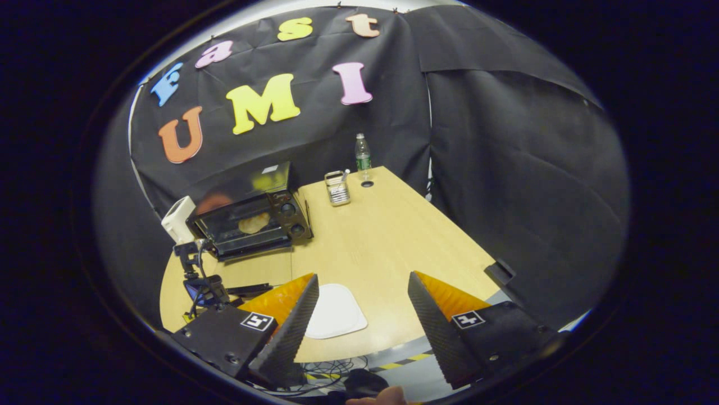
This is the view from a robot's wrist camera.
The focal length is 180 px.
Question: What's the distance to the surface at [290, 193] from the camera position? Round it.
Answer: I'd estimate 40 cm.

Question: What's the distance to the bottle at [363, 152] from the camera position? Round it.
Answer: I'd estimate 72 cm.

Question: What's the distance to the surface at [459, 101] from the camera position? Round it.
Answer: I'd estimate 67 cm.

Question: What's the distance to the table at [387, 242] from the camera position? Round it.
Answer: I'd estimate 44 cm.

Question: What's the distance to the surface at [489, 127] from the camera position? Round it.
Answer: I'd estimate 59 cm.

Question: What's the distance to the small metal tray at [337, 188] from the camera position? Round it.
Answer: I'd estimate 62 cm.

